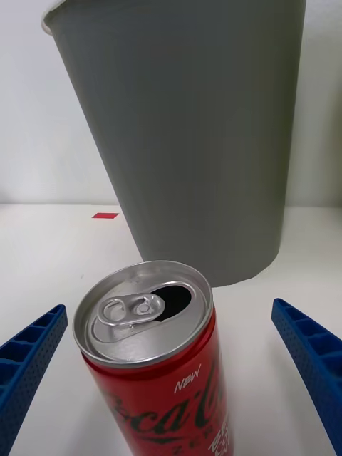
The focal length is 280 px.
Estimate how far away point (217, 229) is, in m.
0.230
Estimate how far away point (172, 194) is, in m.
0.214
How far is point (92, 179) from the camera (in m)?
0.504
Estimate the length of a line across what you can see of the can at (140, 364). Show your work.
Actual size ≈ 4.8 cm
Opposite edges: (90, 371), (220, 354)
Size in the image = √((220 - 90)² + (371 - 354)²) = 131 px
